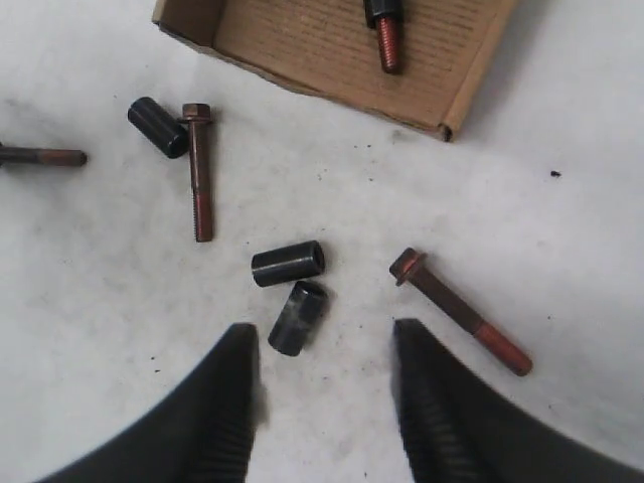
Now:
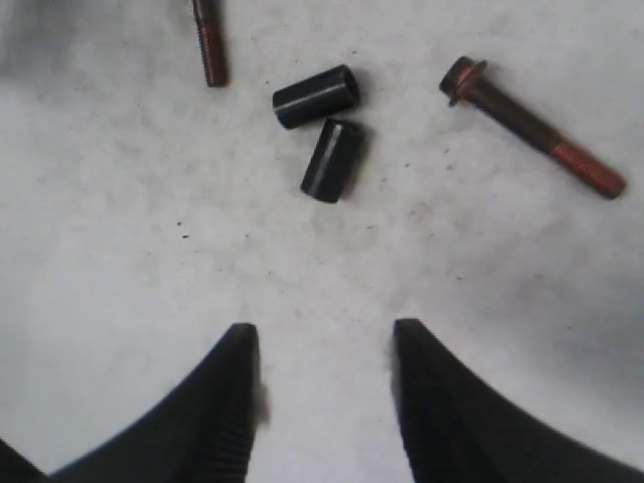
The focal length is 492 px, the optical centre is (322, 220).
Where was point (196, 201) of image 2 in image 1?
[172, 338]
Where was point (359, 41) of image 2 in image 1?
[327, 221]
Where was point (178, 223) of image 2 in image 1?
[152, 358]
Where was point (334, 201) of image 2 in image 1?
[296, 355]
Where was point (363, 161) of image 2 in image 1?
[324, 319]
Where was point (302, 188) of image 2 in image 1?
[269, 340]
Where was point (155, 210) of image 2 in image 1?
[131, 343]
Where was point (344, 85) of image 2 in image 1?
[313, 258]
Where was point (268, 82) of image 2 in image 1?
[248, 242]
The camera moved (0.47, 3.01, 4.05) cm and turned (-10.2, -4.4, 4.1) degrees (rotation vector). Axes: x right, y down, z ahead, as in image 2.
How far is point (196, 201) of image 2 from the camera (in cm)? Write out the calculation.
Same point in image 1: (172, 338)
Lens distortion: small
Corrected for the turn = (172, 338) rotated by (10.2, 4.4, -4.1) degrees = (221, 255)
Parallax in y = 255 - 201 = 54 px
Pixels from centre = 255 - 220 = 35 px
Depth = (focal length · move down - pixels from centre · move ahead) / parallax = (492 · 3.01 - 35 · 4.05) / 54 = (1480.92 - 141.75) / 54 = 1339.17 / 54 = 24.8 cm
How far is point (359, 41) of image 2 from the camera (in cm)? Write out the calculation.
Same point in image 1: (327, 221)
Lens distortion: small
Corrected for the turn = (327, 221) rotated by (10.2, 4.4, -4.1) degrees = (362, 131)
Parallax in y = 131 - 41 = 90 px
Pixels from centre = 131 - 220 = -89 px
Depth = (focal length · move down - pixels from centre · move ahead) / parallax = (492 · 3.01 - (-89) · 4.05) / 90 = (1480.92 - (-360.45)) / 90 = 1841.37 / 90 = 20.5 cm
